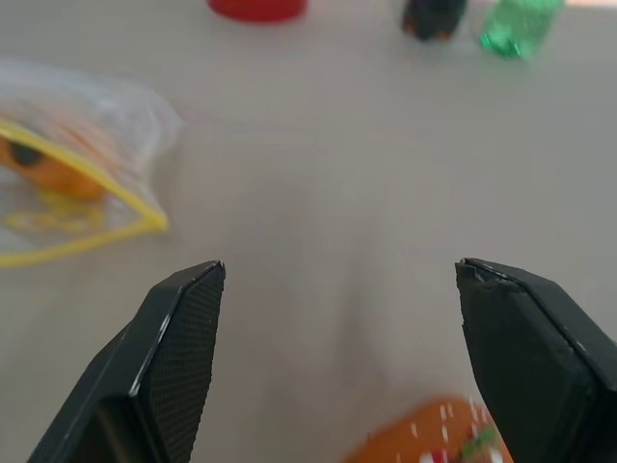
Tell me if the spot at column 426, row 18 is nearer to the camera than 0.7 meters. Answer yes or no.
yes

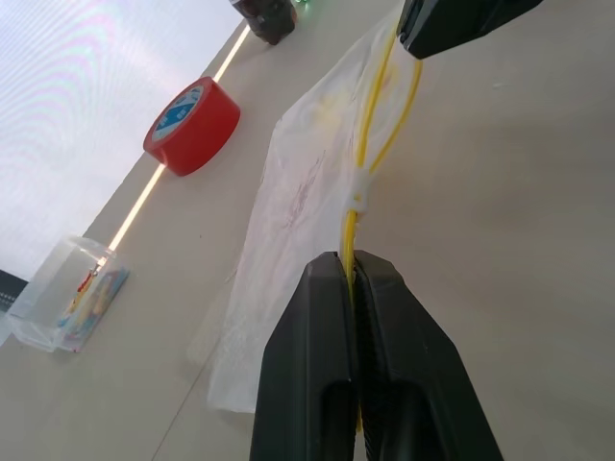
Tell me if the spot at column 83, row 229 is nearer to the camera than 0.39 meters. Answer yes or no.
no

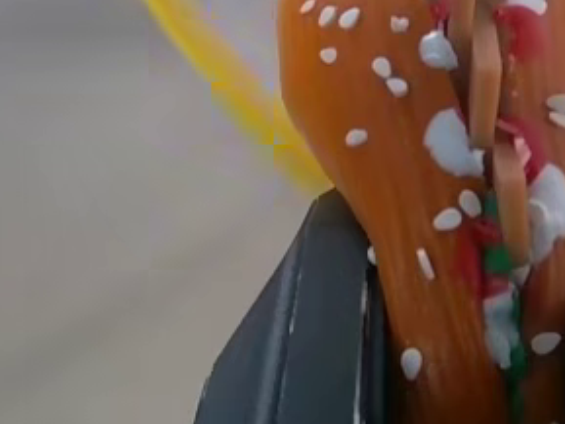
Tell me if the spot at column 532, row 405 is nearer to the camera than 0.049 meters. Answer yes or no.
no

